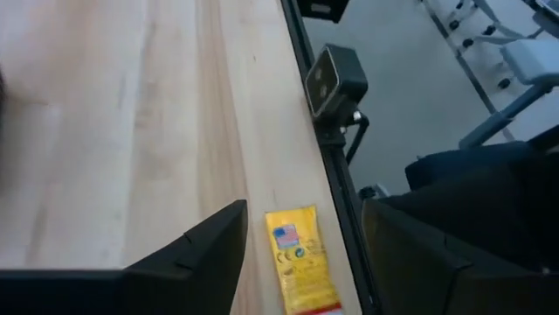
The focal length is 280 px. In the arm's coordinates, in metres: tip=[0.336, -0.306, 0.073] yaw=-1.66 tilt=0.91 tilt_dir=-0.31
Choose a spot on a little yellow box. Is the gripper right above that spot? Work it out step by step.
Little yellow box: at (300, 260)
Going straight down, the gripper lands at: (261, 255)
Error right in the picture ~ 0.020 m
Error up in the picture ~ -0.005 m
Picture right, in the arm's axes = (cos(yaw), sin(yaw)) = (cos(-1.66), sin(-1.66)) = (-0.089, -0.996)
Picture up, in the arm's axes = (-sin(yaw), cos(yaw)) = (0.996, -0.089)
Move = error right * picture right + error up * picture up = 0.020 * (-0.089, -0.996) + (-0.005) * (0.996, -0.089) = (-0.007, -0.019) m
Goal = tip + move = (0.336, -0.306) + (-0.007, -0.019) = (0.329, -0.325) m
Length of the move = sqrt((-0.007)**2 + (-0.019)**2) = 0.02025 m
Lined up (within 0.02 m)? 0.02025 >= 0.02, so no
